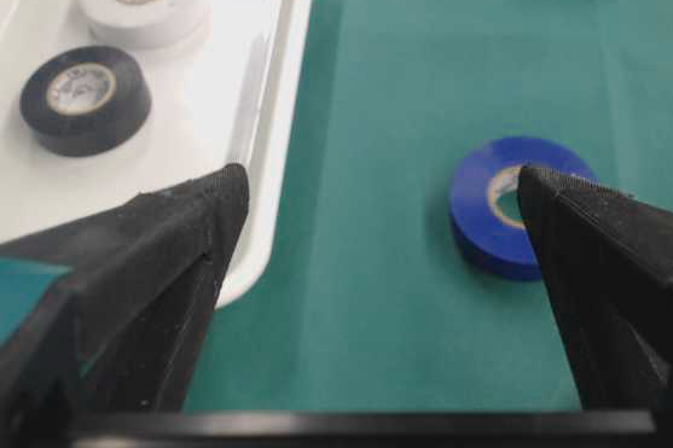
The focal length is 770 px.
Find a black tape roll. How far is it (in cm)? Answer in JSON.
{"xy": [87, 98], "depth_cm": 43.0}
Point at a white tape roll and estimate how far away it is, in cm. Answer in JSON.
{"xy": [143, 0], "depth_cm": 47.3}
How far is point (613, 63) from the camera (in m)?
0.457
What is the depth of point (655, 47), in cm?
46.3
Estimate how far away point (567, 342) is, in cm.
13.8
